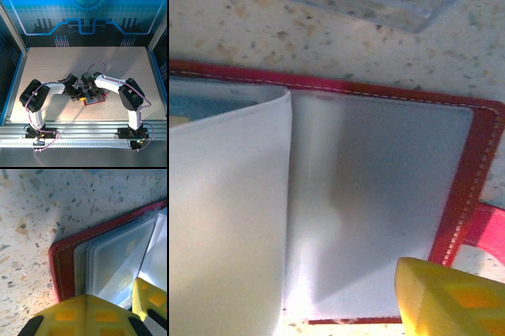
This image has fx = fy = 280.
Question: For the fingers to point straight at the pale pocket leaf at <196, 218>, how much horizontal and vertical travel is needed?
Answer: 2.8 cm left and 3.6 cm up, roughly.

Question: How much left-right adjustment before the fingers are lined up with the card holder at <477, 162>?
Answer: Probably 5.9 cm right.

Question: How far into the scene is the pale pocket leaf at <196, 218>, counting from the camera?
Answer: I'd say 6.1 cm.

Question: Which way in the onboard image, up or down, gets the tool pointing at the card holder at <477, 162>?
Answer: Should be up.

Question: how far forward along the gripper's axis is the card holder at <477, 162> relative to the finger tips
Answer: About 2.6 cm.

